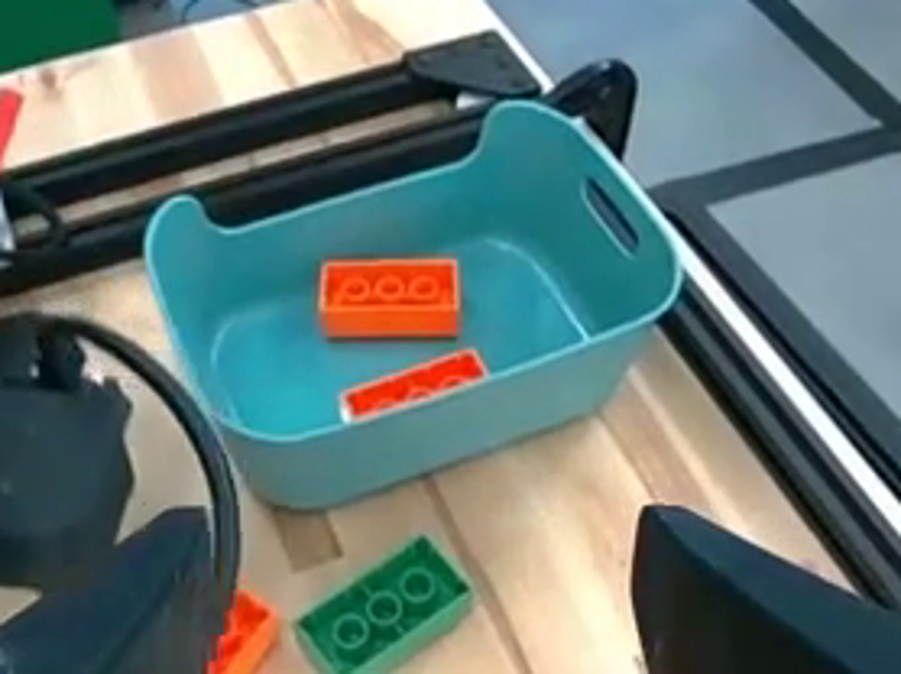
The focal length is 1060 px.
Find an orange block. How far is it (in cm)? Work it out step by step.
Location: (387, 296)
Edge pixels: (319, 299), (458, 299)
Apparent span = 458 − 319 = 139 px
Physical span ≈ 6.7 cm
Depth = focal length × physical span ÷ apparent span = 1060 × 6.7 ÷ 139 = 51.1 cm
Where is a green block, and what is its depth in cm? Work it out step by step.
Location: (400, 604)
Edge pixels: (315, 666), (452, 567)
Apparent span = √((452 − 315)² + (666 − 567)²) = 169 px
Physical span ≈ 6.7 cm
Depth = focal length × physical span ÷ apparent span = 1060 × 6.7 ÷ 169 = 42.0 cm
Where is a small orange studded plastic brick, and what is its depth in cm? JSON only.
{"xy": [247, 620], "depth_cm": 40.8}
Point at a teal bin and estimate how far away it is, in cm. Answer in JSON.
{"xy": [536, 212], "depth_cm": 52.0}
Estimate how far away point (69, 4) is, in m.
1.639
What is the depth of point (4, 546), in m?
0.273
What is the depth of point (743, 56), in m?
2.003
